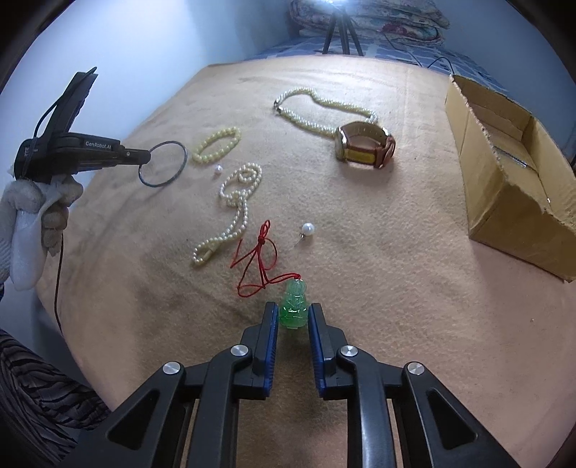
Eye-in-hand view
Is point column 378, row 102 located more distant from the camera compared to point column 329, row 438? Yes
When you look at this photo, can you tell me which of the two, point column 257, row 417 or point column 333, row 193, is positioned farther away from the camera that took it? Point column 333, row 193
what depth is point column 286, row 418 at
[centimeters] A rough figure will do. 11 cm
Is point column 450, row 102 or point column 432, row 289 the nearer one? Point column 432, row 289
